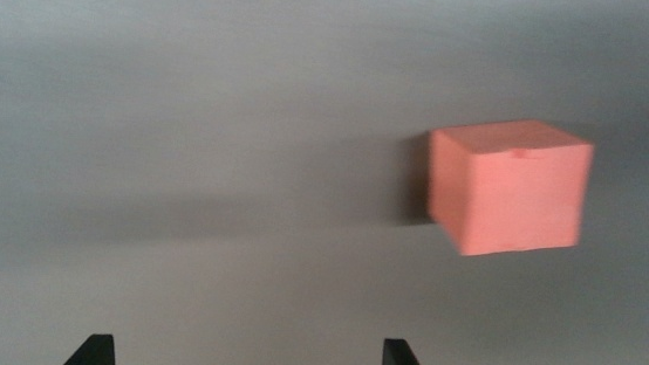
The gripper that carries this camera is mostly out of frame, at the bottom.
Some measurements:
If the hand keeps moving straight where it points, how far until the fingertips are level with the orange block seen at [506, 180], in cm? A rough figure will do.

Close to 7 cm.

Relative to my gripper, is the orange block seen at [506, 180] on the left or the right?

Right!

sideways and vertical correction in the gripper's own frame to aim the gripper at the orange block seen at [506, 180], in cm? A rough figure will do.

The gripper should go 13 cm right and 6 cm up.

